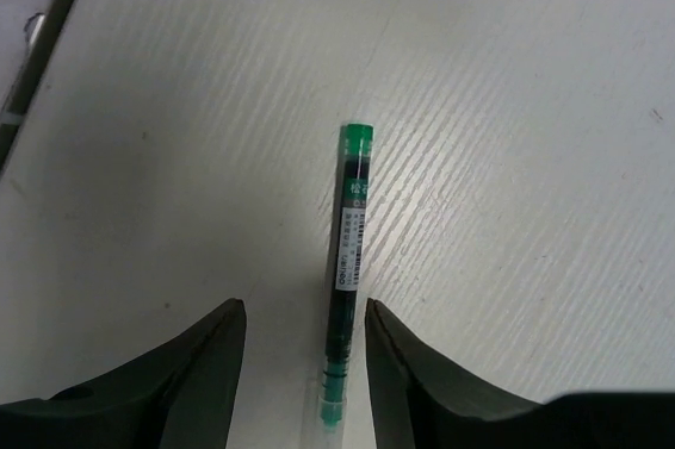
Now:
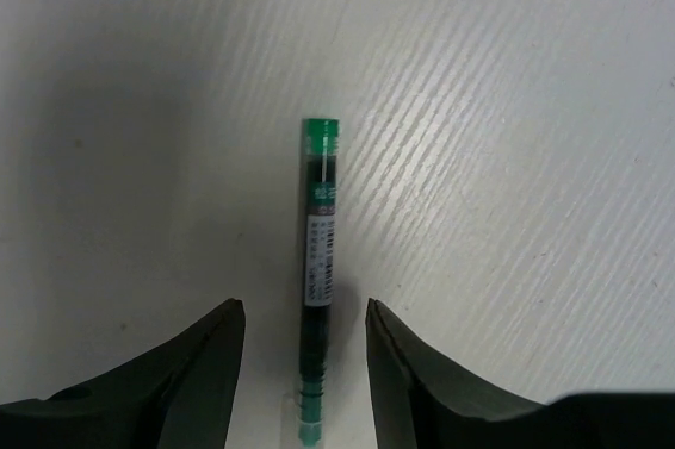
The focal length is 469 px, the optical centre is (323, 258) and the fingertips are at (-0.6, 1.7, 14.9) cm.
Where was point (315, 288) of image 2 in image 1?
[345, 273]
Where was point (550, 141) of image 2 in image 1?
[550, 156]
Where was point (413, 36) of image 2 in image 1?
[437, 61]
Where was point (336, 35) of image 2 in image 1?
[374, 56]
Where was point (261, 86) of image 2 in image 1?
[307, 96]
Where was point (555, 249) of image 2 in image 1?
[554, 252]
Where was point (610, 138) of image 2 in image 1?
[600, 157]
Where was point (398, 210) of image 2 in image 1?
[419, 209]
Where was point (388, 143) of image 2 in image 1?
[412, 151]
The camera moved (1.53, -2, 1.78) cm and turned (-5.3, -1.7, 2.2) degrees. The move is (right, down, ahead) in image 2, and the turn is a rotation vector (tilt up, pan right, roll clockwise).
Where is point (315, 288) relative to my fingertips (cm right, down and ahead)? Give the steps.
Same point in image 1: (345, 273)
Lens distortion: small
Without the rotation = (345, 273) rotated by (5.3, 1.7, -2.2) degrees = (359, 228)
Shift in y = 228 - 288 = -60 px
Pixels from centre = 228 - 258 = -30 px
Depth = (focal length · move down - pixels from centre · move ahead) / shift = (469 · (-2) - (-30) · 1.78) / (-60) = (-938 - (-53.4)) / (-60) = -884.6 / (-60) = 14.7 cm
Right of the camera = (x - centre x) · depth / focal length = (315 - 323) · 14.7 / 469 = -0.3 cm
Down from the camera = (y - centre y) · depth / focal length = (288 - 258) · 14.7 / 469 = 0.9 cm
From the fingertips = (right, down, depth) - fingertips = (-0.3, 0.9, 14.7) - (-0.6, 1.7, 14.9) = (0.3, -0.8, -0.2) cm
Between the fingers? yes
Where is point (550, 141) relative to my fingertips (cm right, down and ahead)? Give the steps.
Same point in image 1: (550, 156)
Lens distortion: small
Without the rotation = (550, 156) rotated by (5.3, 1.7, -2.2) degrees = (569, 98)
Shift in y = 98 - 141 = -43 px
Pixels from centre = 98 - 258 = -160 px
Depth = (focal length · move down - pixels from centre · move ahead) / shift = (469 · (-2) - (-160) · 1.78) / (-43) = (-938 - (-284.8)) / (-43) = -653.2 / (-43) = 15.2 cm
Right of the camera = (x - centre x) · depth / focal length = (550 - 323) · 15.2 / 469 = 7.4 cm
Down from the camera = (y - centre y) · depth / focal length = (141 - 258) · 15.2 / 469 = -3.8 cm
From the fingertips = (right, down, depth) - fingertips = (7.4, -3.8, 15.2) - (-0.6, 1.7, 14.9) = (8.0, -5.5, 0.3) cm
Between the fingers? no
